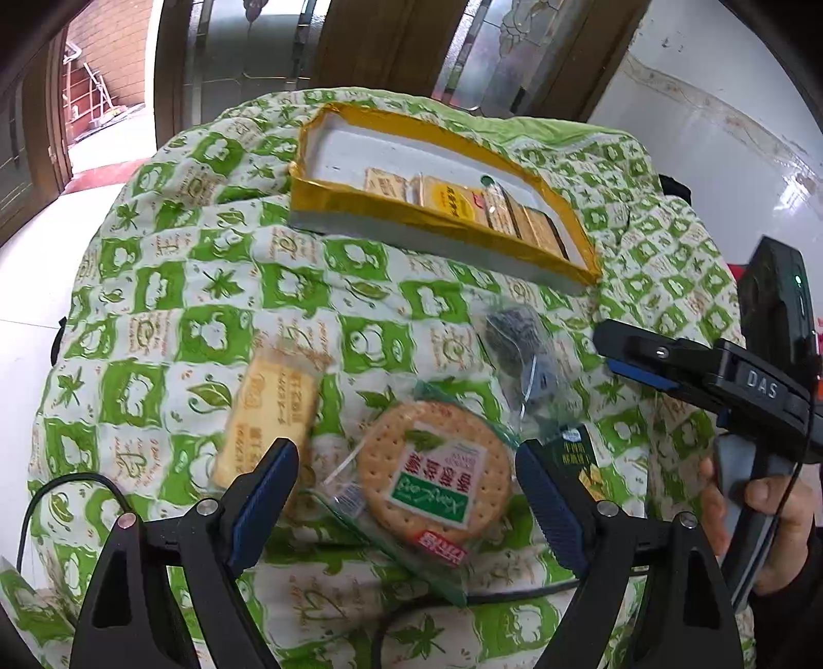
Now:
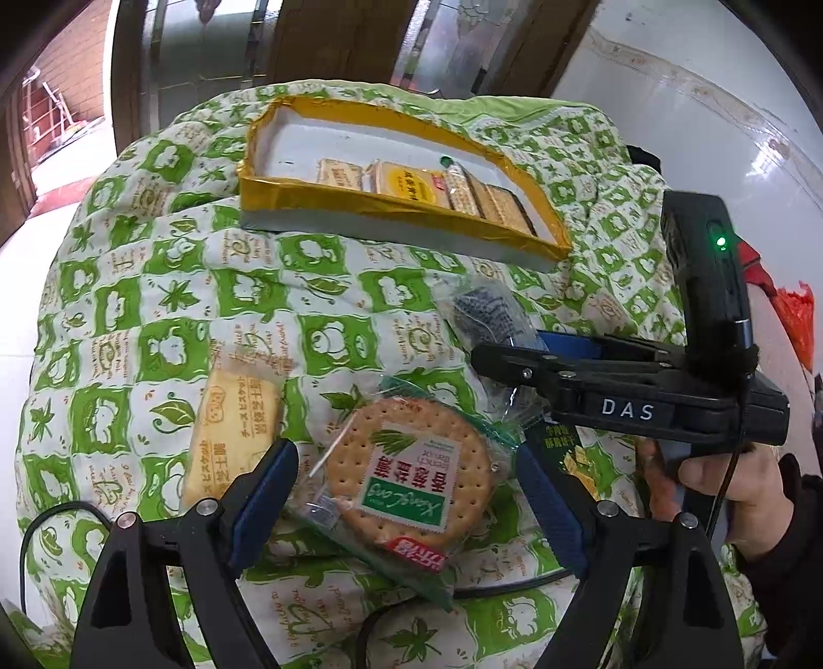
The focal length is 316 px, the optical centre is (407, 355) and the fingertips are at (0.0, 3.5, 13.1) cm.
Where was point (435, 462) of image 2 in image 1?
[462, 464]
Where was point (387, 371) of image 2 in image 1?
[420, 376]
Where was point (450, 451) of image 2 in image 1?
[476, 455]
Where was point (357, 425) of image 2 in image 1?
[390, 423]
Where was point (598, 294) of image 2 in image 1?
[623, 318]
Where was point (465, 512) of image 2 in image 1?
[486, 513]
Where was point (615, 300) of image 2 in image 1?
[640, 324]
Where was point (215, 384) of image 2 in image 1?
[256, 371]
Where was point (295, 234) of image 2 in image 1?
[340, 237]
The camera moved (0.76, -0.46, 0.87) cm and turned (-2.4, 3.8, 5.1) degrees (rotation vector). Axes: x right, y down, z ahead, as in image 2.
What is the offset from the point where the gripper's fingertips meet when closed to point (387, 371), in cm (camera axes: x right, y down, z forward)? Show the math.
Match in image 1: (420, 376)
Lens distortion: too large to triangulate
Estimated depth ≈ 17.5 cm
Right of the camera = (x - centre x) · depth / focal length = (387 - 407) · 17.5 / 316 = -1.1 cm
Down from the camera = (y - centre y) · depth / focal length = (371 - 355) · 17.5 / 316 = 0.9 cm
From the fingertips = (right, down, depth) - fingertips = (-1.1, 0.9, 17.5) - (0.0, 3.5, 13.1) = (-1.1, -2.6, 4.4) cm
Between the fingers? no
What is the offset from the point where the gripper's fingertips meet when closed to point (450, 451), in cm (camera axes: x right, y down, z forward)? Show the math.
Match in image 1: (476, 455)
Lens distortion: too large to triangulate
Estimated depth ≈ 13.9 cm
Right of the camera ≈ 2.0 cm
Down from the camera ≈ 4.4 cm
From the fingertips = (right, down, depth) - fingertips = (2.0, 4.4, 13.9) - (0.0, 3.5, 13.1) = (2.0, 0.9, 0.8) cm
Between the fingers? maybe
